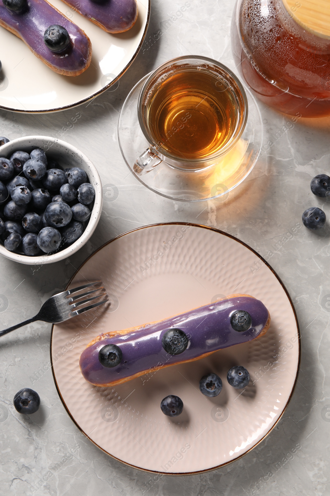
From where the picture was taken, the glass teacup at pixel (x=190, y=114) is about 41.5 centimetres away.
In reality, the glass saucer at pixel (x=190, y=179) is 11.6 centimetres wide.
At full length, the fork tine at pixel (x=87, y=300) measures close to 3.2 centimetres.
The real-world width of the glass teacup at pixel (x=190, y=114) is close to 9.0 centimetres.
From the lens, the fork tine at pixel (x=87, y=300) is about 41.2 centimetres away.
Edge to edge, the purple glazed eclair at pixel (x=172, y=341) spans 3.8 centimetres.
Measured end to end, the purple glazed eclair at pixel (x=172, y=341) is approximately 15.9 centimetres.
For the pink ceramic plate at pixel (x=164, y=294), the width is 21.1 centimetres.
